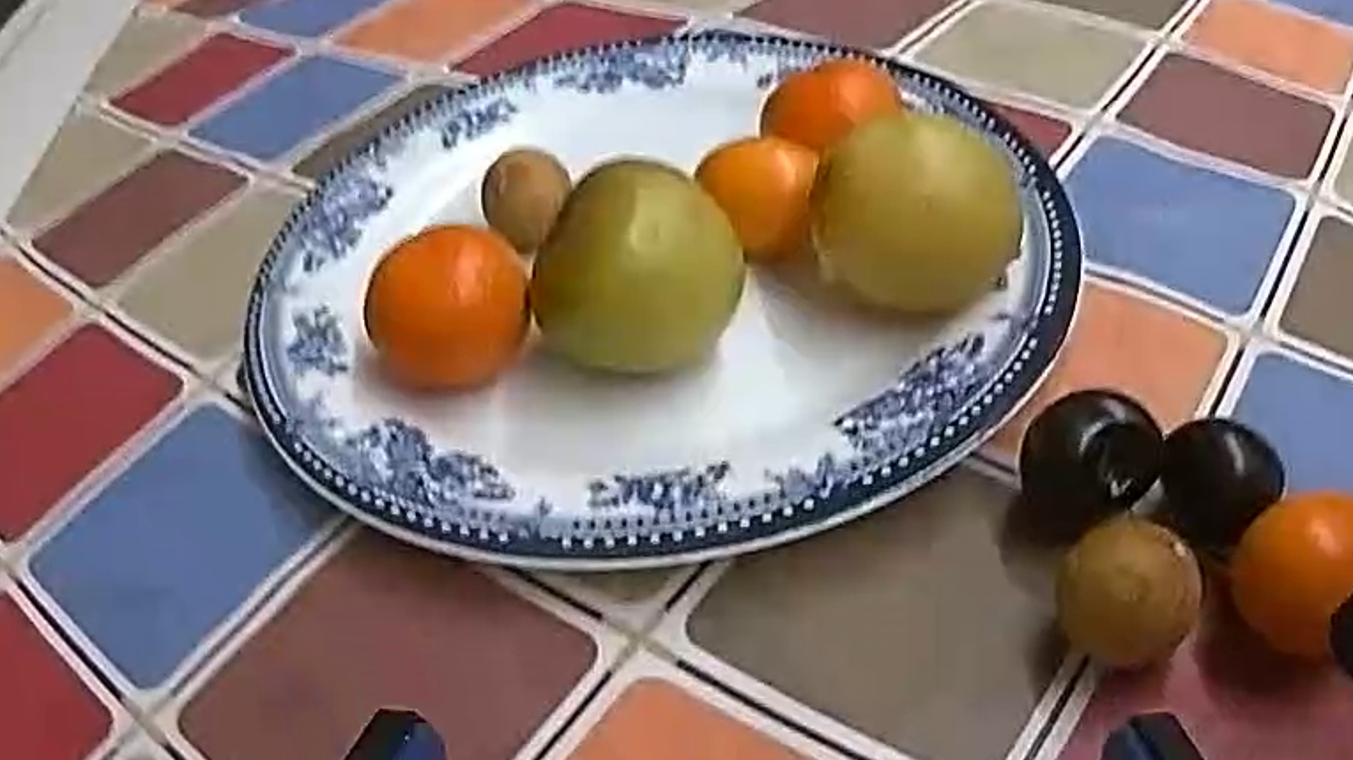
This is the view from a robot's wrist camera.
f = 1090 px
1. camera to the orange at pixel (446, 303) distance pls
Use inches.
Approximately 9 inches
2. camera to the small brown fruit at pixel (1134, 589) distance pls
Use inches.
Approximately 7 inches
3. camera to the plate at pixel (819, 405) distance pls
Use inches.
Approximately 10 inches
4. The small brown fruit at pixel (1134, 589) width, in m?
Approximately 0.03 metres
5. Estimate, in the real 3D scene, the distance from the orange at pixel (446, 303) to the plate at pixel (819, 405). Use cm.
Approximately 9 centimetres
